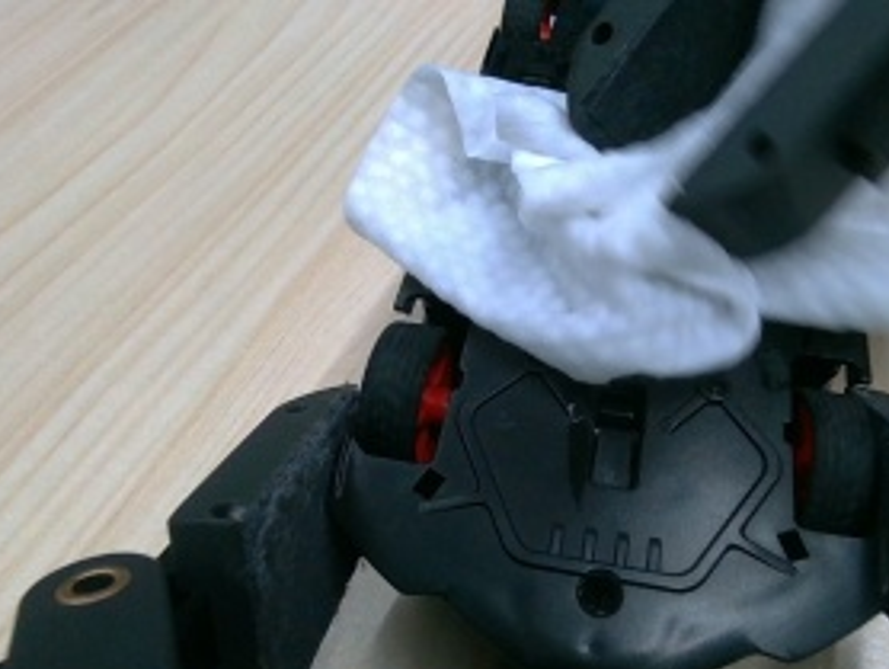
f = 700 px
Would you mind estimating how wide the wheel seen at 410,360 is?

0.011 meters.

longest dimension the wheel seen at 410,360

0.017 meters.

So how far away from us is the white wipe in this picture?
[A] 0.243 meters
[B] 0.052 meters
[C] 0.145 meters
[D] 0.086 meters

D

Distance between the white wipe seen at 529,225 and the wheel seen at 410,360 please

0.022 meters.

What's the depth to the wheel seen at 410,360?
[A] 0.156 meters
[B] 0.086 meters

B

